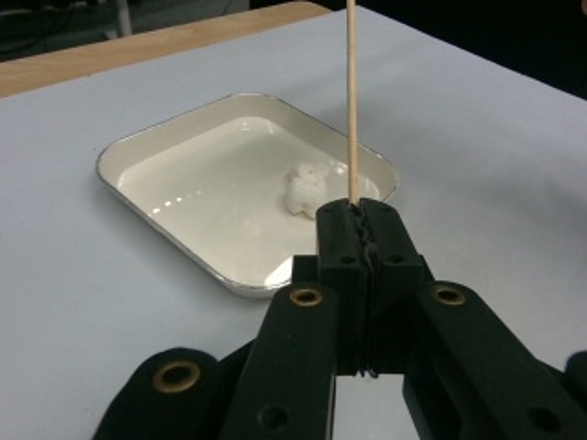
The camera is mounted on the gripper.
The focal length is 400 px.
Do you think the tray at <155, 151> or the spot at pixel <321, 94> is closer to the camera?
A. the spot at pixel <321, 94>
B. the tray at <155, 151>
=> B. the tray at <155, 151>
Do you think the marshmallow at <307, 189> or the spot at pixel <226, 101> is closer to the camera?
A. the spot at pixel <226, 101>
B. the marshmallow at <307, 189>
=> B. the marshmallow at <307, 189>
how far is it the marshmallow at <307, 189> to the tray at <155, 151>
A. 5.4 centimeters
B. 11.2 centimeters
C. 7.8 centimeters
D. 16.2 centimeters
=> B. 11.2 centimeters
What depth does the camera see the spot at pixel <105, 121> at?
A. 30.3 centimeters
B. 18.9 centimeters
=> A. 30.3 centimeters
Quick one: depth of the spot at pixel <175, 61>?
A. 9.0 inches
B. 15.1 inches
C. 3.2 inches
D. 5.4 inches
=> B. 15.1 inches
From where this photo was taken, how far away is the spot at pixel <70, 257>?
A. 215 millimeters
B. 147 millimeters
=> A. 215 millimeters
